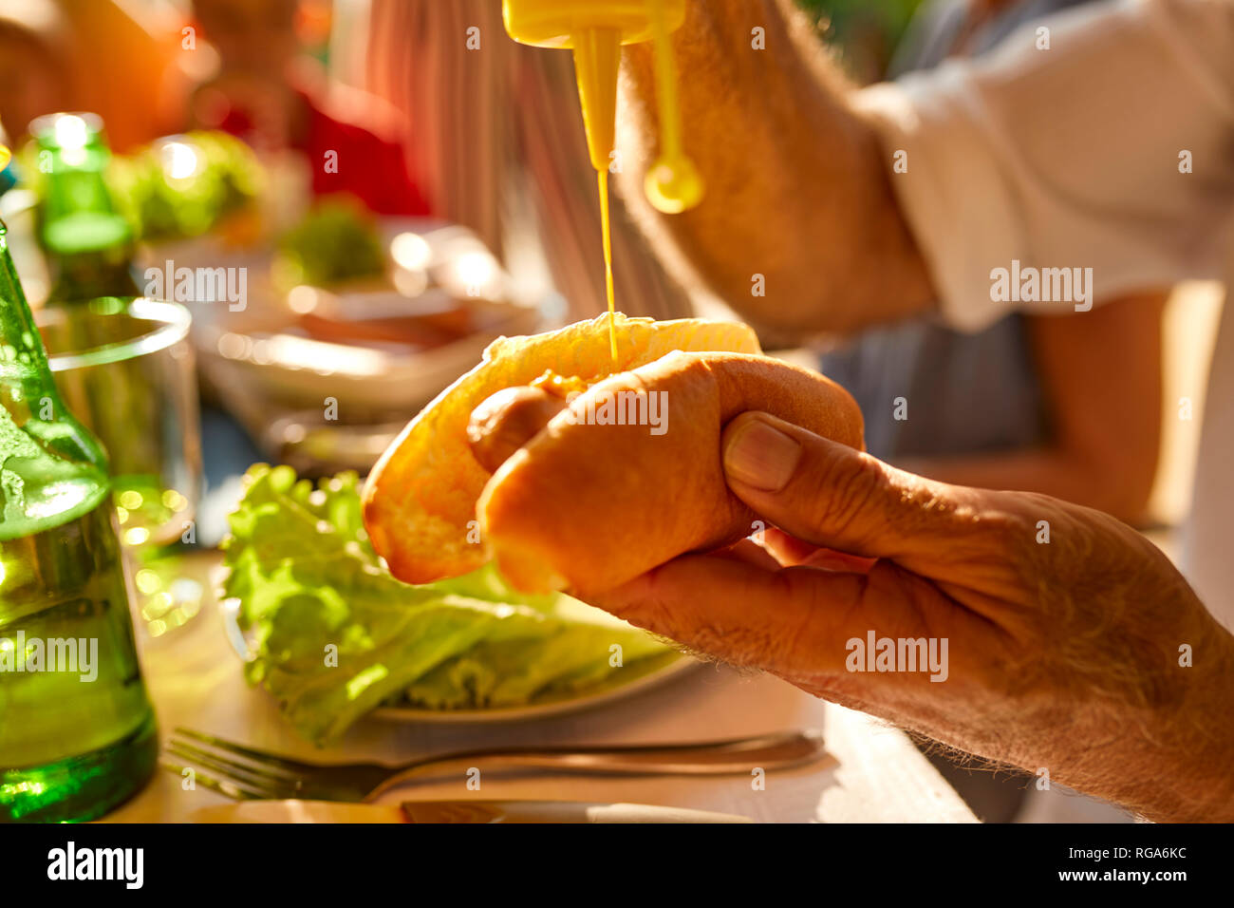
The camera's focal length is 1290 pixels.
Query: Next, the distance between the silver knife at (455, 810) and the rolled-up sleeve cuff at (948, 189). No need to be exact.
Result: 42 centimetres.
Query: Estimate the camera's range to the silver knife at (455, 810). No need to be exact.
Result: 34 centimetres.
Query: What's the distance from my viewpoint to the hot dog bun at (442, 450)? No need to be exact.
Result: 34 centimetres.
Query: What's farther from the viewpoint: the silver fork or the rolled-up sleeve cuff?
Result: The rolled-up sleeve cuff.
Query: Distance of the point at (1030, 704) from the lens? No need to be exact.
Result: 32 centimetres.
Query: the depth at the point at (564, 722)? No need to be exact.
Result: 39 centimetres.
